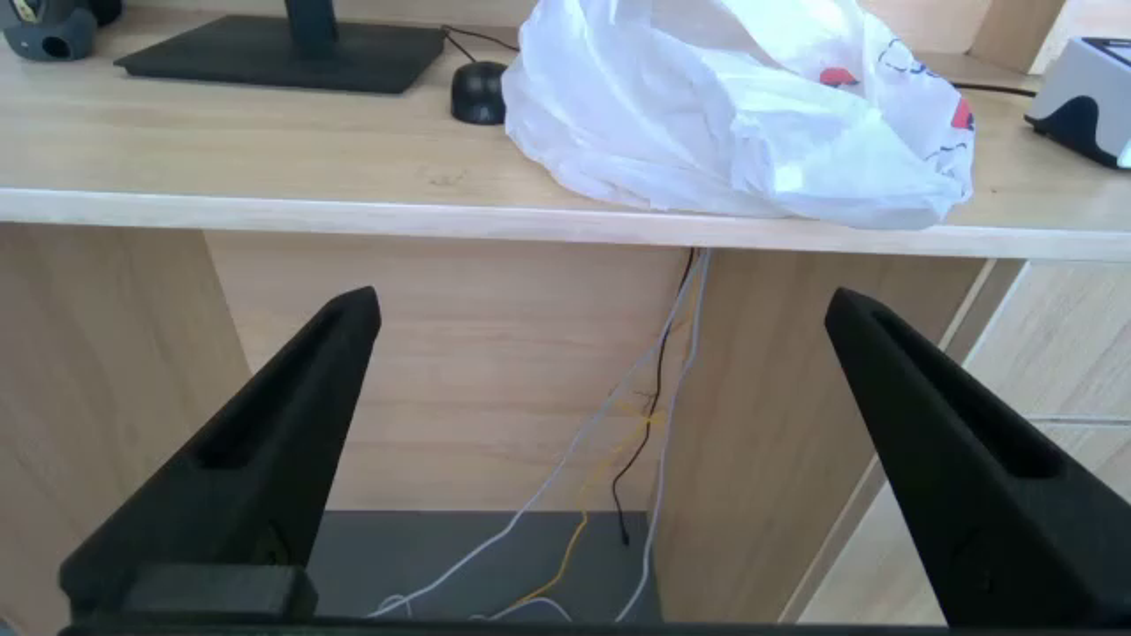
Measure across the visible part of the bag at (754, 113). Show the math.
Real size ≈ 30.5 cm
Opposite edges: (508, 113), (971, 113)
Size in the image = 971 - 508 = 463 px
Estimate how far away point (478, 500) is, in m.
1.184
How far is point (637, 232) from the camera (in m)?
0.318
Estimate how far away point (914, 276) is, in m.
0.421
